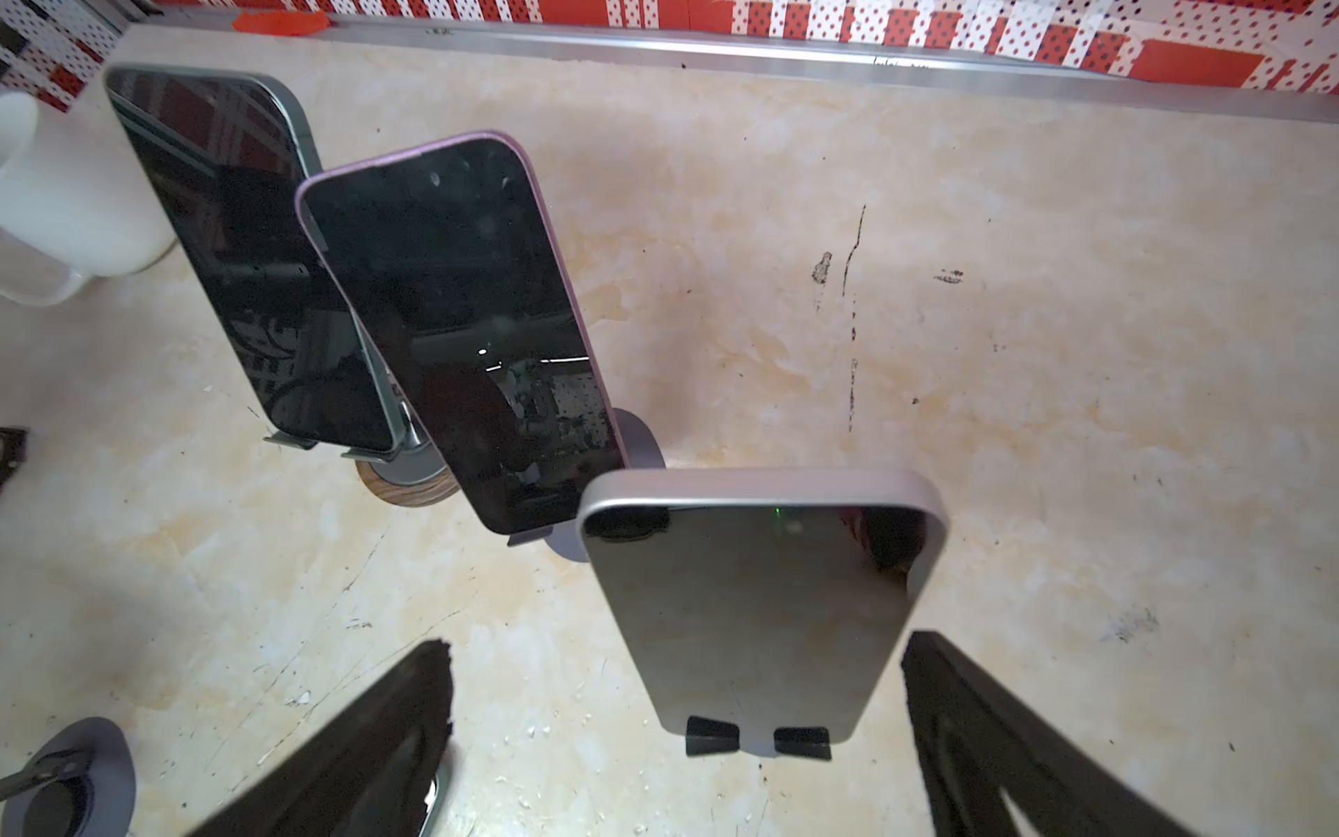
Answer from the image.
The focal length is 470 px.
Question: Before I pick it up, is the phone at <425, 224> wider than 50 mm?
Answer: yes

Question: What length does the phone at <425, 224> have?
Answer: 146 mm

